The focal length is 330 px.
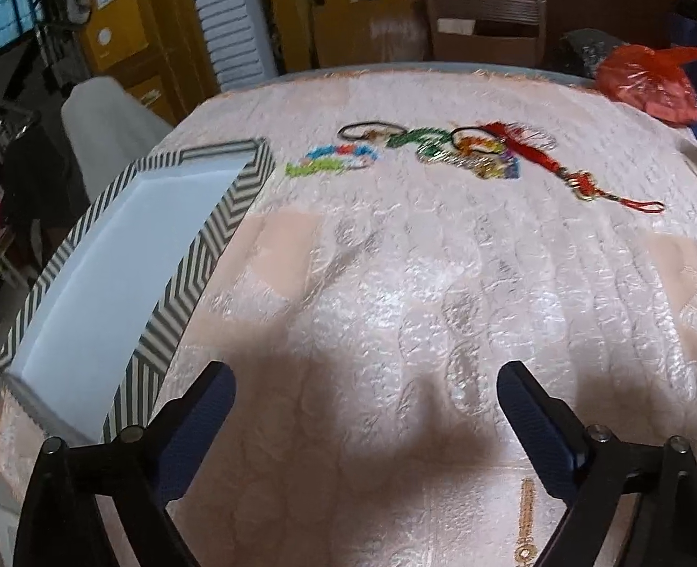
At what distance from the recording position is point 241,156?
33.0 centimetres

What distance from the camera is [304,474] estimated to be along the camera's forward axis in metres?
0.151

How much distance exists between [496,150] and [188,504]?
403mm

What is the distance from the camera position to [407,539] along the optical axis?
12.2 centimetres

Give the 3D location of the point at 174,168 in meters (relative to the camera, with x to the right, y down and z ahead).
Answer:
(-0.222, -0.142, 0.359)

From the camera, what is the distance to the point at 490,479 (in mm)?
133

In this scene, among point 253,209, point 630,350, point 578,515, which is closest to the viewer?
point 578,515

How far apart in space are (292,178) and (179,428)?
0.288m

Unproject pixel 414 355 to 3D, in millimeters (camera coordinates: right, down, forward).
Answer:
(38, 42, 185)

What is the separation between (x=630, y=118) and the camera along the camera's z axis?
0.346m

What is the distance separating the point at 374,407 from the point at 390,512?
0.192ft

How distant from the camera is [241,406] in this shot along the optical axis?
0.586ft

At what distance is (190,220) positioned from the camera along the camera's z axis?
0.300 m

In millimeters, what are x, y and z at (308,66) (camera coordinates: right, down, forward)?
(-146, -732, 942)

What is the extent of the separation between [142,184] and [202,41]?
0.872 meters

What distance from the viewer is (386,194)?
0.920 feet

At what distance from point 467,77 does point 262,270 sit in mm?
487

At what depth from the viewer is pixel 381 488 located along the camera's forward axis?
14.1 centimetres

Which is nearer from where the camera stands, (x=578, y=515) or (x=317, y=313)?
(x=578, y=515)

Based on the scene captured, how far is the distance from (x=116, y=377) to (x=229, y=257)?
0.446 ft

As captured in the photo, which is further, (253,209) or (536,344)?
(253,209)

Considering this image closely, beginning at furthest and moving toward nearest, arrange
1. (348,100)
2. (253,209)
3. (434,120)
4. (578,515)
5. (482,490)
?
(348,100)
(434,120)
(253,209)
(482,490)
(578,515)

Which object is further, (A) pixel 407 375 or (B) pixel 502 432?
(A) pixel 407 375
